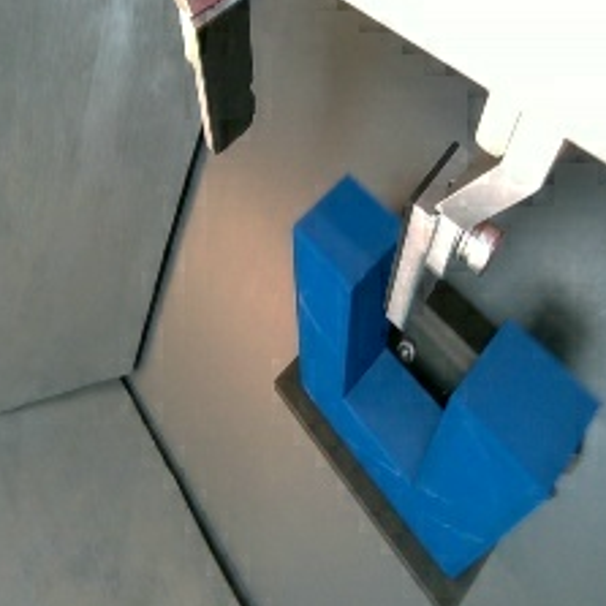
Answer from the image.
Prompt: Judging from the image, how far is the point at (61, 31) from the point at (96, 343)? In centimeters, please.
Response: Close to 19.0 centimeters.

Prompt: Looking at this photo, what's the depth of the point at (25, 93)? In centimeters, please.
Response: The depth is 29.2 centimeters.

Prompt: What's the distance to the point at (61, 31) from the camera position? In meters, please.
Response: Around 0.279 meters.

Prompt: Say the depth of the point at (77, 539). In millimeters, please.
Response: It's roughly 341 millimeters from the lens.

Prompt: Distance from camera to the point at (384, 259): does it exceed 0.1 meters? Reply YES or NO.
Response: YES

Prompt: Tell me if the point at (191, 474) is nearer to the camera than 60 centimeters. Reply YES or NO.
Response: YES

